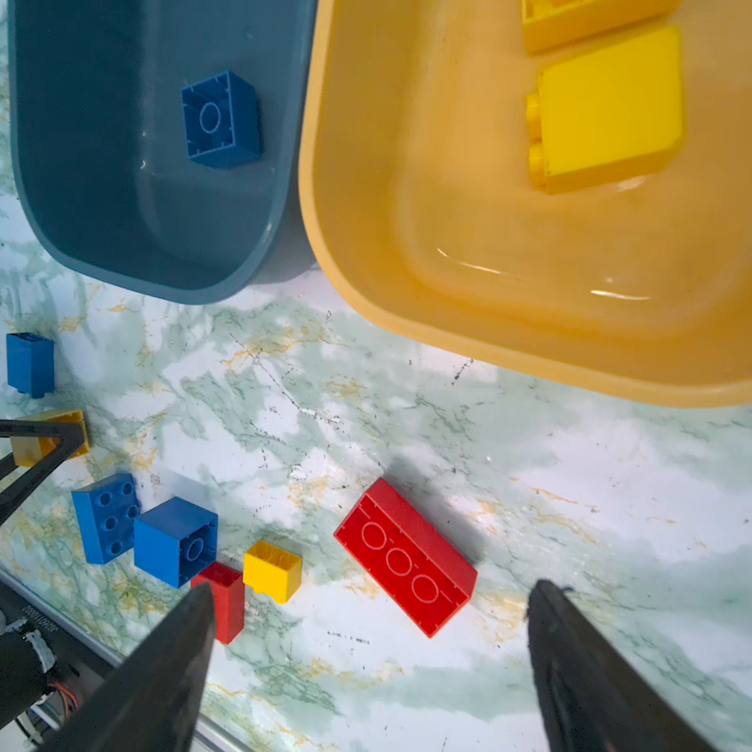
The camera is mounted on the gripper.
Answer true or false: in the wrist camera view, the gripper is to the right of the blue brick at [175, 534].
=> True.
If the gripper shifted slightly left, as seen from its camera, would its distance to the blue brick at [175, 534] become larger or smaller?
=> Smaller.
